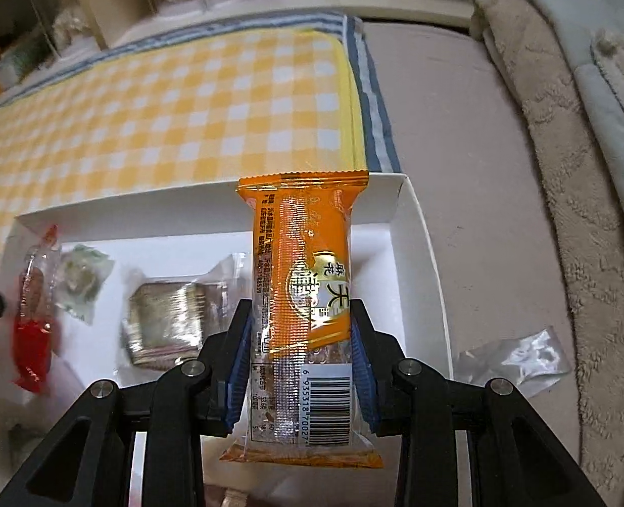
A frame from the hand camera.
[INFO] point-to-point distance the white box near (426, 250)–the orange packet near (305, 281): 68 mm
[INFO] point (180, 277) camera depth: 187 mm
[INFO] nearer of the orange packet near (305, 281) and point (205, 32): the orange packet near (305, 281)
